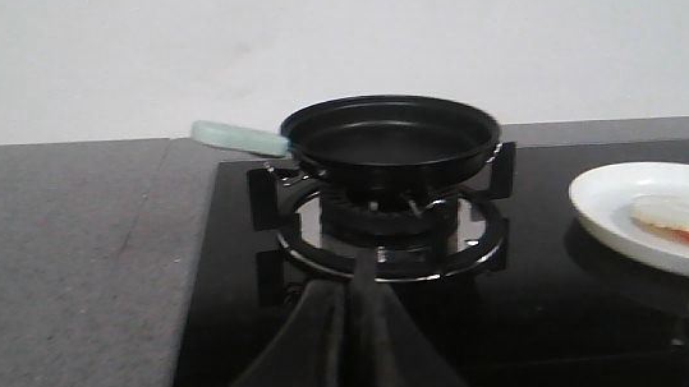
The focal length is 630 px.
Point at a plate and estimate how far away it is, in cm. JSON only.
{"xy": [602, 193], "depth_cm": 53.6}
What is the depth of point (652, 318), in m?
0.390
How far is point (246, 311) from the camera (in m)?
0.401
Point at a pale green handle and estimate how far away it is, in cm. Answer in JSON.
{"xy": [214, 134], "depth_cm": 37.8}
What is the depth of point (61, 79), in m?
0.686
